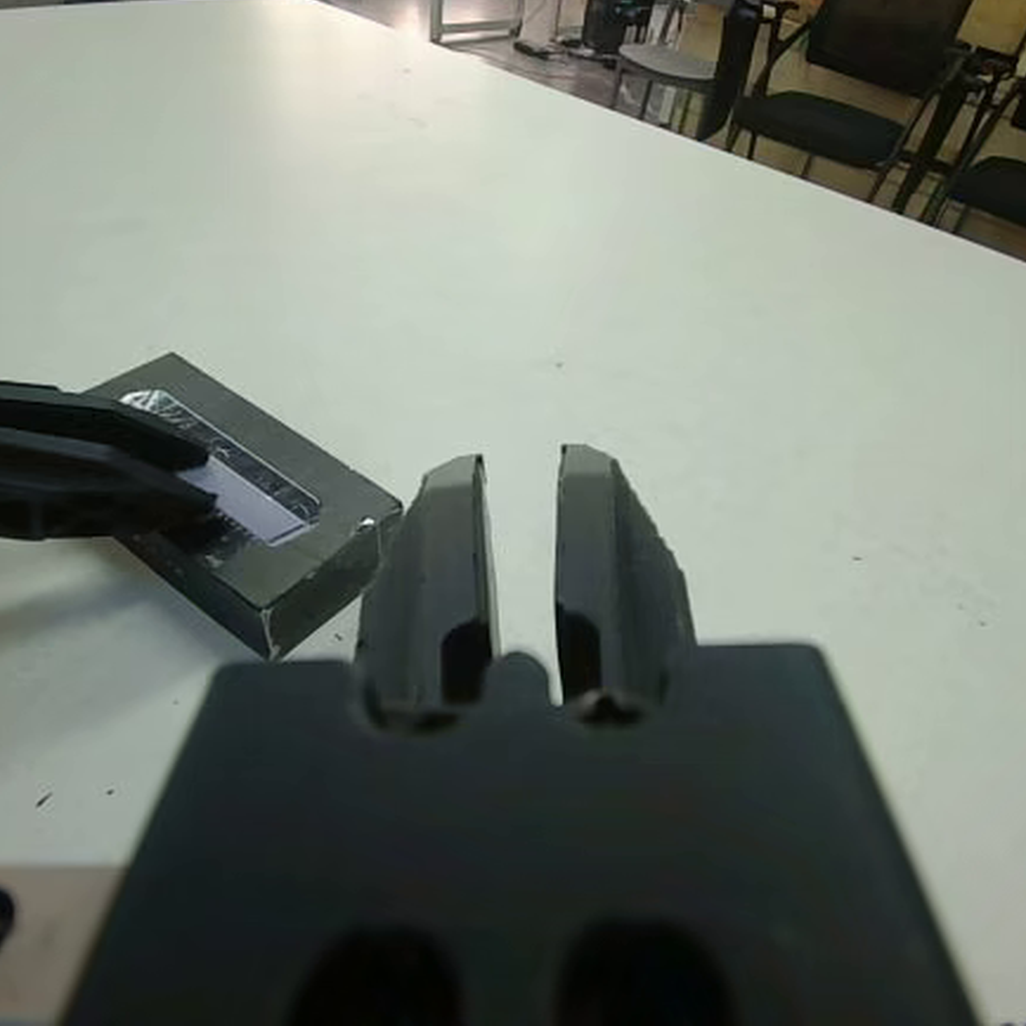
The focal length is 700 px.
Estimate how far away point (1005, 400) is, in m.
0.363
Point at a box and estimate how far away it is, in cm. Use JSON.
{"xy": [289, 552], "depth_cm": 19.8}
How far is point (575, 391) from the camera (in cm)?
31.6
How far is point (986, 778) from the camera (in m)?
0.203
